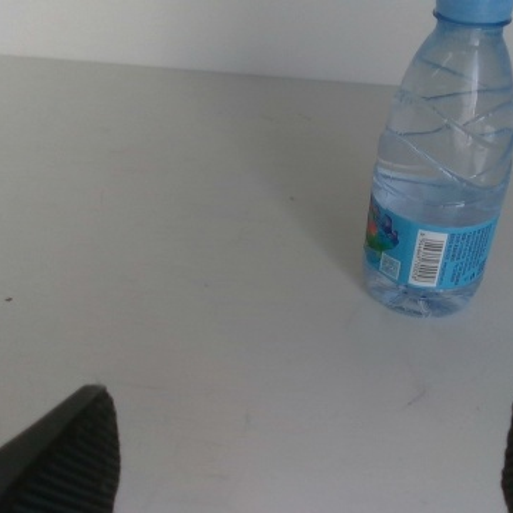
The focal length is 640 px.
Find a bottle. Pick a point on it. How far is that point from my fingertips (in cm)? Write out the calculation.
Where the fingertips would meet: at (312, 433), depth ≈ 11.9 cm
Bottle: at (445, 148), depth ≈ 28.1 cm
Ahead = object depth - fingertip depth = 28.1 - 11.9 = 16.2 cm
Right of the fingertips ≈ 6.8 cm
Down from the fingertips ≈ -8.0 cm
Total distance = √(ahead² + right² + down²) = √(16.2² + 6.8² + (-8.0)²) = 19.3 cm
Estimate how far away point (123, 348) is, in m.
0.32
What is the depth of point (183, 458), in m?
0.27
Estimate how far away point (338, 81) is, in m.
0.63
